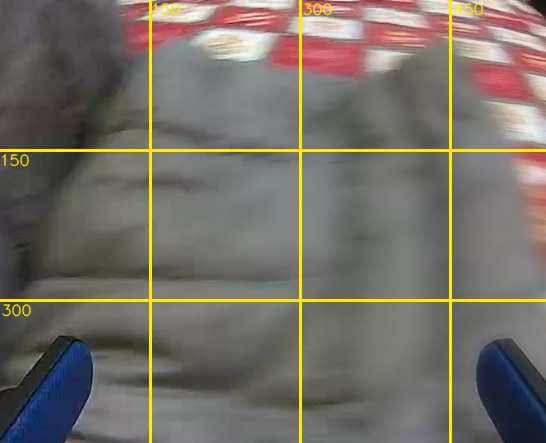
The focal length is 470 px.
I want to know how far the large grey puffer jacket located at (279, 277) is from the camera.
220 millimeters.
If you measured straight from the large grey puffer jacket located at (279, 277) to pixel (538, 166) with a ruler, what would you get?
259 millimeters.
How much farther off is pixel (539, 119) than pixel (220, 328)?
202 millimeters.
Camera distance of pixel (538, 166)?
341 millimeters.
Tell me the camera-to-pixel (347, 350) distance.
194 millimeters.
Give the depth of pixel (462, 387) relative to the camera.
175 millimeters.
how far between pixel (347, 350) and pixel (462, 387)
52 millimeters.
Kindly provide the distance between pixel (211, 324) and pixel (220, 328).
5 millimeters.
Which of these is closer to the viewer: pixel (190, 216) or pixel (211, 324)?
Pixel (211, 324).
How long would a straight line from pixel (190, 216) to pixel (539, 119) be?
362 millimeters.
